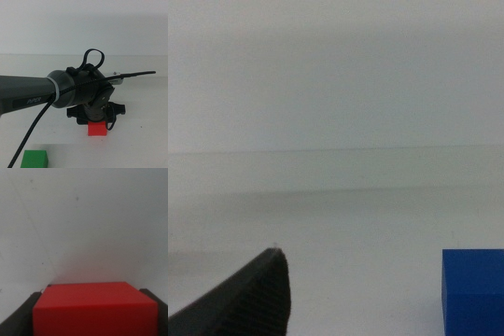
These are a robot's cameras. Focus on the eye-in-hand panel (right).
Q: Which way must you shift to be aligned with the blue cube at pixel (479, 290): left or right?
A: Right.
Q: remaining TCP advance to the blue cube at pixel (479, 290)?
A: About 5.9 inches.
